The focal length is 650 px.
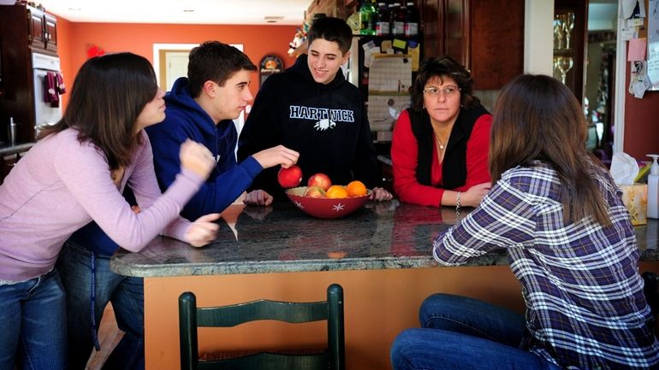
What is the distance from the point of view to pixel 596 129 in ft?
30.4

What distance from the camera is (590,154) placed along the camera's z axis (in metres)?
1.55

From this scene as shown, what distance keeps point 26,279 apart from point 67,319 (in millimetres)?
254

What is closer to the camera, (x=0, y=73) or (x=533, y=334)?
(x=533, y=334)

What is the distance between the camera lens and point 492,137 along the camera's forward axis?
59.9 inches

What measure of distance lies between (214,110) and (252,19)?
8.93 metres

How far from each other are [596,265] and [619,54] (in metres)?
2.02

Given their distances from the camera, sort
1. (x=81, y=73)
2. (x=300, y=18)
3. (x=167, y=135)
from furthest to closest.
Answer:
(x=300, y=18)
(x=167, y=135)
(x=81, y=73)

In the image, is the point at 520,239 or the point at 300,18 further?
the point at 300,18

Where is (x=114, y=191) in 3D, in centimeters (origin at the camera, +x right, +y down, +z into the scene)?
(-53, 2, 160)

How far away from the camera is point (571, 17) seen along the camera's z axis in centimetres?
498

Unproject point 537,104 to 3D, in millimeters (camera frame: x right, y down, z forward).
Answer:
(463, -179, 1459)

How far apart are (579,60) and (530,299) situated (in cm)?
397

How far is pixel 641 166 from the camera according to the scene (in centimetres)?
230

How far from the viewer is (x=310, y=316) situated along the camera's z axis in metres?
1.34

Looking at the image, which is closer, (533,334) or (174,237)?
(533,334)

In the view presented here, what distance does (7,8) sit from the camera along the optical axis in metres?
6.81

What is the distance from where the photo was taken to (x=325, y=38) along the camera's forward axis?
2631 mm

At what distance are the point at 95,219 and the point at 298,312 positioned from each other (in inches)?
23.5

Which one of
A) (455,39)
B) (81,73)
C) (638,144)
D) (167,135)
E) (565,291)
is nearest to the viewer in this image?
(565,291)

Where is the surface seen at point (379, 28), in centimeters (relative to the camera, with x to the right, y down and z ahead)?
(35, -109, 457)

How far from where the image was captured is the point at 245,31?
448 inches

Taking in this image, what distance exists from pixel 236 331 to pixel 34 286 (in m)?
0.56
